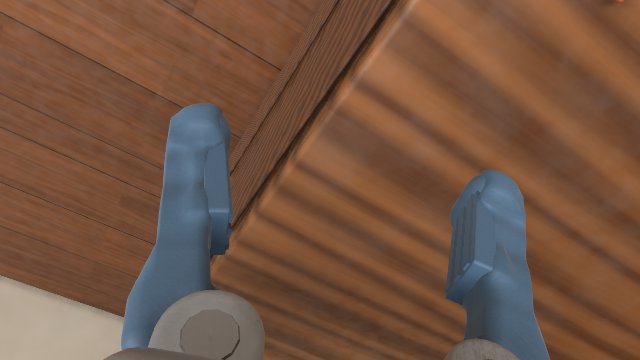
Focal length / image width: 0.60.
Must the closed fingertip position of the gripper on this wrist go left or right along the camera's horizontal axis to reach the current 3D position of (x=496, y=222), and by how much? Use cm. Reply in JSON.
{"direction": "right", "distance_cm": 3.8}

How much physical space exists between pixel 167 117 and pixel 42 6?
42.1 centimetres

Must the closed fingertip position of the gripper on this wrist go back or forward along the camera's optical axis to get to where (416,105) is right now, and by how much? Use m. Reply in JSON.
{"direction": "forward", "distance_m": 0.216}

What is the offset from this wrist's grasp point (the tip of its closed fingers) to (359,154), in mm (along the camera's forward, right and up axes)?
(252, 29, 20)

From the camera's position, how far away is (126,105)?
1.222 metres

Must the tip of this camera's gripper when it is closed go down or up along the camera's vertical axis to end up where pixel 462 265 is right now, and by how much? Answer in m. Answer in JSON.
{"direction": "down", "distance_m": 0.026}

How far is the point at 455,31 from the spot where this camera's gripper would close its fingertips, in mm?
227

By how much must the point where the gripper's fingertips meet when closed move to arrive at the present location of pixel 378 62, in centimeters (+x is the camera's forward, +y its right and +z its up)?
(19.4, 3.9, 9.1)

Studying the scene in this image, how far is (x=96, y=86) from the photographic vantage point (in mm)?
1186

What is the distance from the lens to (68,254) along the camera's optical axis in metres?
1.719

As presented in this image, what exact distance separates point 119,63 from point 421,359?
1.104 metres

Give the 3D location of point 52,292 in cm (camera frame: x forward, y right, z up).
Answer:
(191.8, -132.3, -55.6)

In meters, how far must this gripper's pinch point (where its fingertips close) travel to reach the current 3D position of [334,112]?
0.233

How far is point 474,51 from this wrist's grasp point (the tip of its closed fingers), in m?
0.236

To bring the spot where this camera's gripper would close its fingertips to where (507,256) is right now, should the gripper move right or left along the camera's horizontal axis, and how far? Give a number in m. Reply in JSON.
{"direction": "right", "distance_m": 0.037}

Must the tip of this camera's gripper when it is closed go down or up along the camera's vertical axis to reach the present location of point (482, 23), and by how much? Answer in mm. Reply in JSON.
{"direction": "up", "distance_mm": 113}

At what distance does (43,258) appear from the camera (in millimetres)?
1748

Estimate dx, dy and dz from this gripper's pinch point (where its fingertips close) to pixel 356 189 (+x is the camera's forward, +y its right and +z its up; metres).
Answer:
(0.280, 0.029, -0.015)

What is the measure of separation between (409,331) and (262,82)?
0.827 meters

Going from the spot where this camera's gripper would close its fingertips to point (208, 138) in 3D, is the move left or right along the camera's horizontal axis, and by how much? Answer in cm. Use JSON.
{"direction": "left", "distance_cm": 3.8}
